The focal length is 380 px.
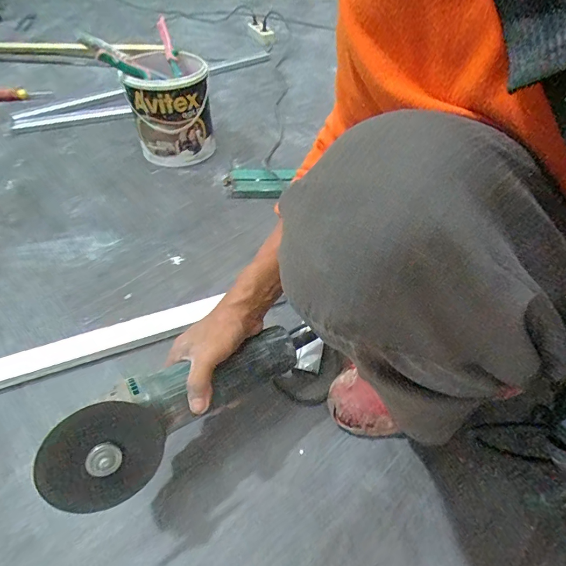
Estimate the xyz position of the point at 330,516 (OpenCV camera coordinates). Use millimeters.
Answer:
(53, 264, 428)

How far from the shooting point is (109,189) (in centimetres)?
84.7

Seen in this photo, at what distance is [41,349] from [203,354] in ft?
1.010

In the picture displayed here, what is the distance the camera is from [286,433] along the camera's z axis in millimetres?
487

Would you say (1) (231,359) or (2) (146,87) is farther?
(2) (146,87)

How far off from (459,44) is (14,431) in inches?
24.16

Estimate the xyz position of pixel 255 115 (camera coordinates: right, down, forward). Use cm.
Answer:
(-7.6, -46.5, 105.3)

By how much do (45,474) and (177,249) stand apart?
0.452m

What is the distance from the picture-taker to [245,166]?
2.898 ft

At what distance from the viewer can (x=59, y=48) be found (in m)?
1.420

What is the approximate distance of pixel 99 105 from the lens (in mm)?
1097

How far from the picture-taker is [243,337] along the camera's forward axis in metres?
0.413

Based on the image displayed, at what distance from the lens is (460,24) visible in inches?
7.40

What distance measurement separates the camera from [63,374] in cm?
53.5

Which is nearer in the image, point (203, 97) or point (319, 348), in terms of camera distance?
point (319, 348)

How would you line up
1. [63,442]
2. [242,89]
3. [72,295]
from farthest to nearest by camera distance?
[242,89], [72,295], [63,442]

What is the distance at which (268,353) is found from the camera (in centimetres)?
42.8

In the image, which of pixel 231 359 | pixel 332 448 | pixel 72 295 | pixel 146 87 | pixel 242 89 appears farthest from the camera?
pixel 242 89

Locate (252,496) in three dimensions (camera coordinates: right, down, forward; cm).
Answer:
(-3.6, 24.7, 43.8)

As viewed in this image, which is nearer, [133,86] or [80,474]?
[80,474]

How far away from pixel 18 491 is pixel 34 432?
0.071 meters

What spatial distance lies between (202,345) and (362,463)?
25.3 cm

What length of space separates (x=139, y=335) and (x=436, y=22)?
1.693ft
